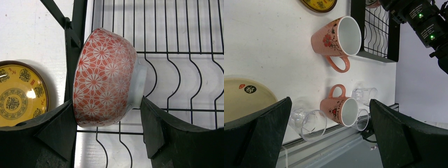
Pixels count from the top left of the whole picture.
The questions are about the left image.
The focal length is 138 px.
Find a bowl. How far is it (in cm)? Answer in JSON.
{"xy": [105, 77], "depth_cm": 11.2}
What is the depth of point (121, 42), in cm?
12.9
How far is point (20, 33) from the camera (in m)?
0.261
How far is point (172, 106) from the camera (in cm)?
22.5
